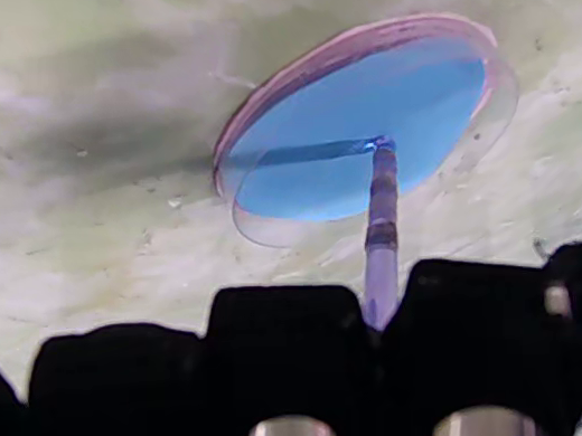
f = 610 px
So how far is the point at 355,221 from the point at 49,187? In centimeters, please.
approx. 12.8 cm

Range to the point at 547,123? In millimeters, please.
approx. 234 mm

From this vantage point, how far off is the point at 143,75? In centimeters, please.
approx. 12.8 cm

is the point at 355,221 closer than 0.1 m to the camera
nope

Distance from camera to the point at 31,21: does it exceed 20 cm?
nope

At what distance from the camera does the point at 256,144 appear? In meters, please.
approx. 0.163 m

